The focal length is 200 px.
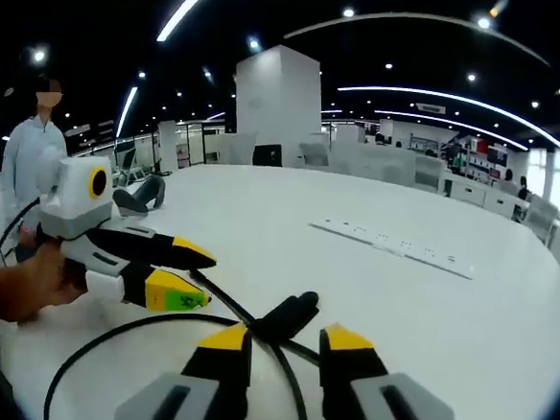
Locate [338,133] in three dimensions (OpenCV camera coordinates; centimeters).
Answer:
(68.6, -91.4, 220.3)

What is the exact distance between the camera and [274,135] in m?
2.699

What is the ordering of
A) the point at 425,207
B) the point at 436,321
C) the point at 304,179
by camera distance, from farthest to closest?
the point at 304,179 > the point at 425,207 > the point at 436,321

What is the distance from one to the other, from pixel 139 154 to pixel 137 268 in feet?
19.975

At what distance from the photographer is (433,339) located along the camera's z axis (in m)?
0.110

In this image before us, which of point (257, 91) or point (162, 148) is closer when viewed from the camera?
point (257, 91)

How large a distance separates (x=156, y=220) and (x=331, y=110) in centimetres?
576.9

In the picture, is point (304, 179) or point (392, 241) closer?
point (392, 241)

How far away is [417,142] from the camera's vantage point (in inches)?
178.04

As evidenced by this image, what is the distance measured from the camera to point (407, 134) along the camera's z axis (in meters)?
4.669

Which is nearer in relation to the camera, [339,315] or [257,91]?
[339,315]

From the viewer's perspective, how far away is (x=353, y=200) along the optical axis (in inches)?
19.76

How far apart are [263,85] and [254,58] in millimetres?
546

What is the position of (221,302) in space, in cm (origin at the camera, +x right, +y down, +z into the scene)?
(-5.8, 9.0, 17.8)

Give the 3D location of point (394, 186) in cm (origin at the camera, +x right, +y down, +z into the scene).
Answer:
(46.0, -10.5, 72.1)

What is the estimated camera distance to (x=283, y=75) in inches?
92.68

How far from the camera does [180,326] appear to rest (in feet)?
0.472

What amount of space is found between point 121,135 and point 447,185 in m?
6.977

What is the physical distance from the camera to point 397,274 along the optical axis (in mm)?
208

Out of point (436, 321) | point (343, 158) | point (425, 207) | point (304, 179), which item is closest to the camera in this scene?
point (436, 321)

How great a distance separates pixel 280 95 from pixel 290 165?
3.336ft

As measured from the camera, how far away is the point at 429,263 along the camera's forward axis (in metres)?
0.222

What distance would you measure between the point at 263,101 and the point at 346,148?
2.191 metres
